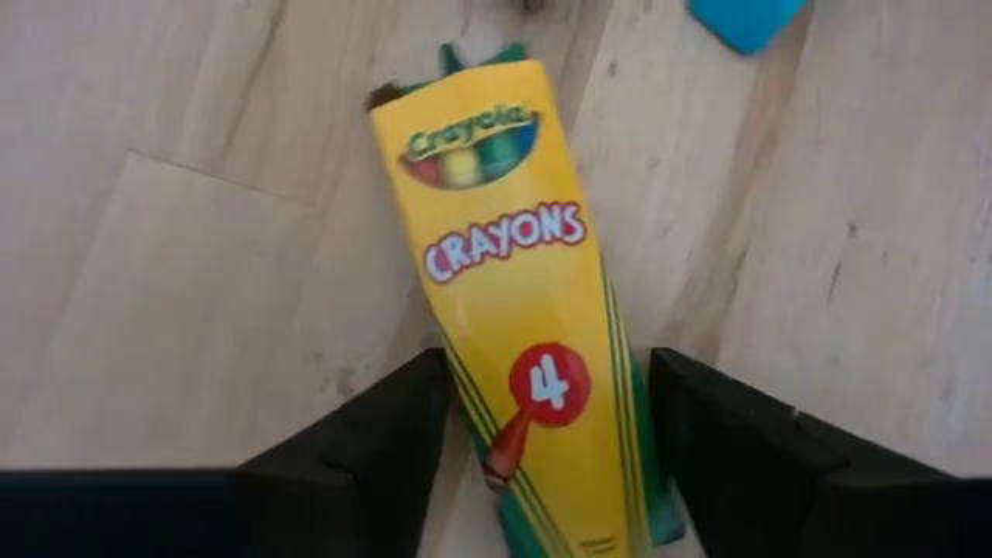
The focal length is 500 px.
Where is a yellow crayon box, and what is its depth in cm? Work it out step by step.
Position in the image: (520, 295)
Opposite edges: (442, 332), (609, 279)
Size in pixels = sqrt((609 - 442)**2 + (332 - 279)**2) = 175 px
Physical size ~ 3.2 cm
Distance from the camera = focal length * physical size / size in pixels = 500 * 3.2 / 175 = 9.1 cm
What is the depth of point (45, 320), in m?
0.102
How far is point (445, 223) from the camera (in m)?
0.090
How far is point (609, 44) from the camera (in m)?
0.113
